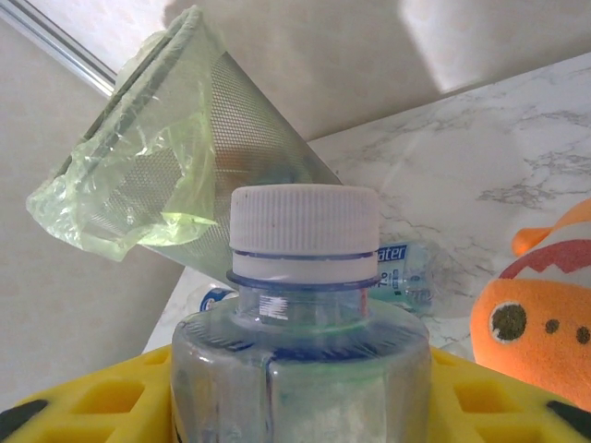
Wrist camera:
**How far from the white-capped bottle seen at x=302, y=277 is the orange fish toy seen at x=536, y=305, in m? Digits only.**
0.179

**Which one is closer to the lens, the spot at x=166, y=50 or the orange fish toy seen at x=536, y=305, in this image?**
orange fish toy seen at x=536, y=305

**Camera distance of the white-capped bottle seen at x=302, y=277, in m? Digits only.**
0.074

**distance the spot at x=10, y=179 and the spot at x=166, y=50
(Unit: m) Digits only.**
0.476

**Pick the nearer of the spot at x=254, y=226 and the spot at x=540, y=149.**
spot at x=254, y=226

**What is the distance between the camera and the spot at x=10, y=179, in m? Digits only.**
0.595

